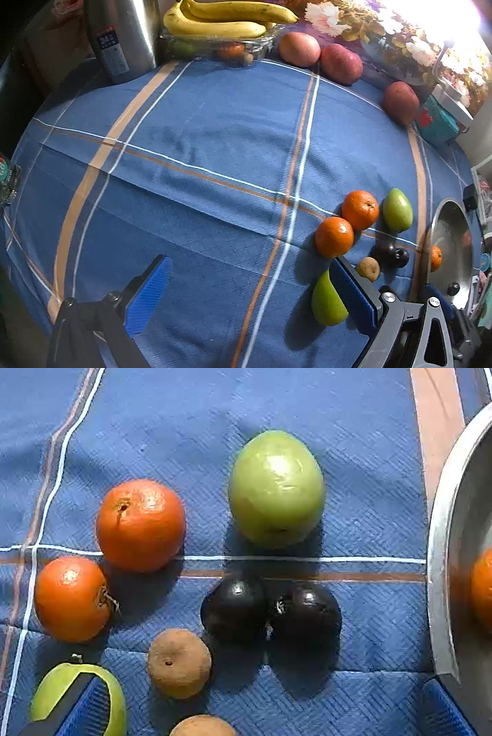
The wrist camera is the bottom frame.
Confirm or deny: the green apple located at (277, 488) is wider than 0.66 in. yes
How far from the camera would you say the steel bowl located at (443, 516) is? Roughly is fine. Estimated at 5 in.
